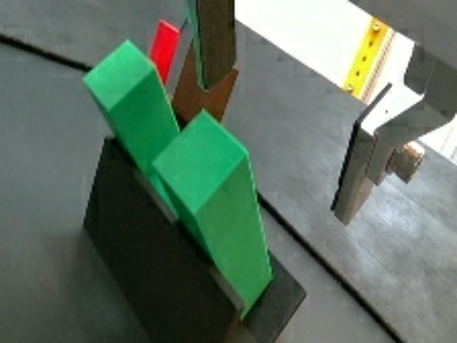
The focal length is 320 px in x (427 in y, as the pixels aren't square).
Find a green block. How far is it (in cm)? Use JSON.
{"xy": [205, 172], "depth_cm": 13.0}
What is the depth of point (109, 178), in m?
0.189
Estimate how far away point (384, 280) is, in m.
0.340
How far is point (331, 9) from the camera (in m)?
0.565
